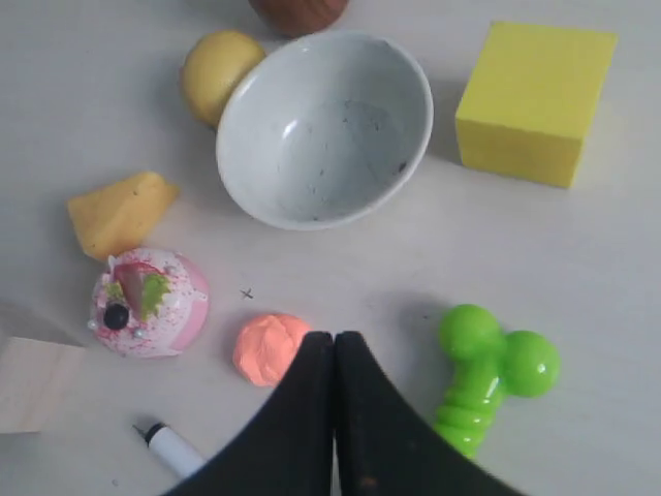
Operator: Gripper's trailing side when heading for the yellow cube at <527, 109>, camera view: right or left?
A) right
B) left
Robot: B
Operator: If you read the photo like a line of English text, does the yellow cube at <527, 109> come before or after the middle?
A) before
B) after
Robot: B
